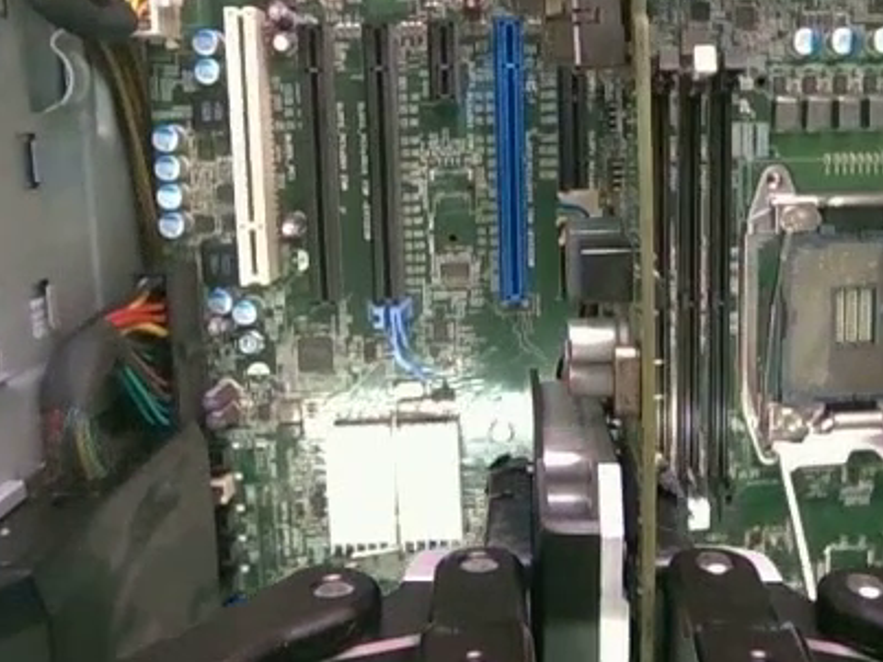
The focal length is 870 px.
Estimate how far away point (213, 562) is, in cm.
26.8
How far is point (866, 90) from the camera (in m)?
0.28
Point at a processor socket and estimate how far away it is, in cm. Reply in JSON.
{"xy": [855, 318], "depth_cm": 29.4}
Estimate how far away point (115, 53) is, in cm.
25.9
